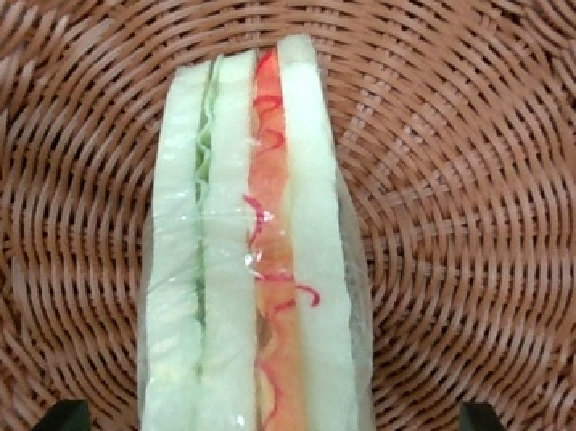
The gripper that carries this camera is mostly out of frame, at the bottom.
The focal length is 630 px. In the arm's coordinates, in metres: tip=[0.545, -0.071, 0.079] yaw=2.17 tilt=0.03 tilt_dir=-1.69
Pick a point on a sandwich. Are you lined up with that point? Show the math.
Sandwich: at (255, 333)
Where the gripper would land: (279, 412)
Error right in the picture: about -0.002 m
Error up in the picture: about 0.028 m
Picture right, in the arm's axes = (cos(yaw), sin(yaw)) = (cos(2.17), sin(2.17)) = (-0.564, 0.826)
Picture up, in the arm's axes = (-sin(yaw), cos(yaw)) = (-0.826, -0.564)
Move = error right * picture right + error up * picture up = -0.002 * (-0.564, 0.826) + 0.028 * (-0.826, -0.564) = (-0.022, -0.017) m
New position = tip + move = (0.545, -0.071) + (-0.022, -0.017) = (0.523, -0.088) m
Distance to move = sqrt((-0.022)^2 + (-0.017)^2) = 0.028 m
Lined up (within 0.02 m)? 0.028 >= 0.02, so no
